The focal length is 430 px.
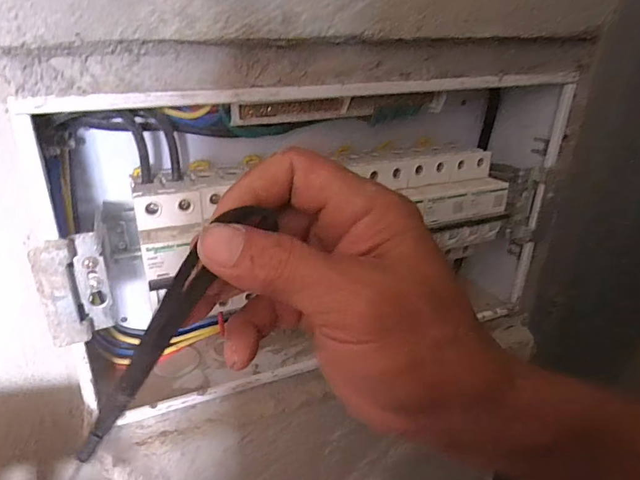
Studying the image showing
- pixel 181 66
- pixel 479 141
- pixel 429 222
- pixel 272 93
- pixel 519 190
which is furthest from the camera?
pixel 479 141

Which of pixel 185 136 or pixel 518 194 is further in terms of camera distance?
pixel 518 194

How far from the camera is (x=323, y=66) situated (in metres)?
0.225

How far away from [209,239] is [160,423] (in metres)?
0.171

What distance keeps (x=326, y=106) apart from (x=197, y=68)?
0.080 meters

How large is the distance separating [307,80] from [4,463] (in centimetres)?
29.9

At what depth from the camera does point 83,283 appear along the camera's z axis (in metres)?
0.215

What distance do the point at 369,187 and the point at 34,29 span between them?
143mm

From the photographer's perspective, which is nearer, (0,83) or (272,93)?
(0,83)

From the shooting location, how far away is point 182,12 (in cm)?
17.4

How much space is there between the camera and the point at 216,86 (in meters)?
0.204

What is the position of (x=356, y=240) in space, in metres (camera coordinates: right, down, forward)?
(0.014, 0.000, 0.168)

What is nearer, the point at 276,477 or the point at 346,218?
the point at 346,218

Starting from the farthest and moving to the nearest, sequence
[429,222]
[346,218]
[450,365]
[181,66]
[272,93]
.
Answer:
1. [429,222]
2. [272,93]
3. [181,66]
4. [346,218]
5. [450,365]

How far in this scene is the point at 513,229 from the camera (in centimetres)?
35.4

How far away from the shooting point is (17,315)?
230 millimetres

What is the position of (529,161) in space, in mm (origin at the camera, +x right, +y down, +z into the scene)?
(163, -62, 349)

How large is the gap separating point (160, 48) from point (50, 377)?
0.663 ft

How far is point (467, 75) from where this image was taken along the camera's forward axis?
0.878ft

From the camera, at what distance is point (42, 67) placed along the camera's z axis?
168 millimetres

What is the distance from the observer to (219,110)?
0.242 metres

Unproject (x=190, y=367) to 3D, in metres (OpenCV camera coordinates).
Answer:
(-0.093, 0.091, 0.298)

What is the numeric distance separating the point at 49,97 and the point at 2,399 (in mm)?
187
